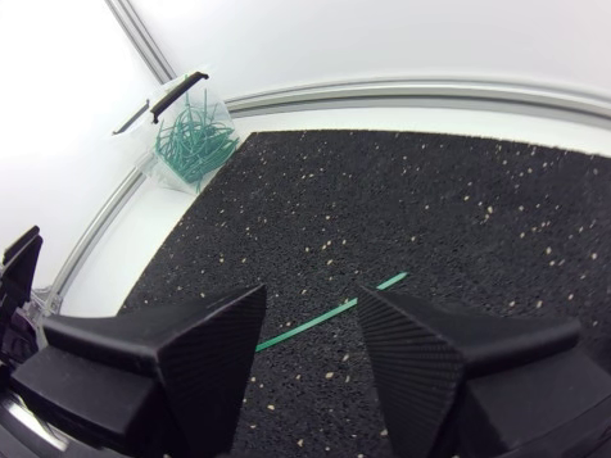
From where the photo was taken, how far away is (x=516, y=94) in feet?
0.935

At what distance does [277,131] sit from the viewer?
496 millimetres

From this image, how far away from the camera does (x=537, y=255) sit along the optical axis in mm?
189

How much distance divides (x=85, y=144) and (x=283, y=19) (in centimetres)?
57.5

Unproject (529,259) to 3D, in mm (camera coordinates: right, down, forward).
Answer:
(186, 28, 191)

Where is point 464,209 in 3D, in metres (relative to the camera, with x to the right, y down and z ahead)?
(0.151, -0.017, 0.250)

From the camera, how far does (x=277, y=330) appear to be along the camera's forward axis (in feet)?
0.852

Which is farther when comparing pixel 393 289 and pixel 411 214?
pixel 411 214

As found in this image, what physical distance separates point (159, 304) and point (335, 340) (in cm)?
25.2

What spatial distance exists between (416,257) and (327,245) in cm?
9.1

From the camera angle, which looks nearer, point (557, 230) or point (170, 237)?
point (557, 230)

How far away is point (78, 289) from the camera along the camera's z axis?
534 mm

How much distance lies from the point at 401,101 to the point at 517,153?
0.695ft

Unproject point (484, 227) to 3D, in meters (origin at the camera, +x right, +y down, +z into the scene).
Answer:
(0.162, 0.000, 0.229)

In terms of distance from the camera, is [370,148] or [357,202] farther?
[370,148]

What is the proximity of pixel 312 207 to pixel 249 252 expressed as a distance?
9.1 cm

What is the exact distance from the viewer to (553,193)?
0.209m

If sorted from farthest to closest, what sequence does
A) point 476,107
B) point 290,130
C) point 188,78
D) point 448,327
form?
point 290,130, point 188,78, point 476,107, point 448,327

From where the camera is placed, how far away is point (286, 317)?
0.264 meters

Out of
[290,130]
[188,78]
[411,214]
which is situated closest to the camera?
[411,214]

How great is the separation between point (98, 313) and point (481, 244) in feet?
1.977

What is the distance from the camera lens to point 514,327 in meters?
0.055

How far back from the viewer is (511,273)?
194mm
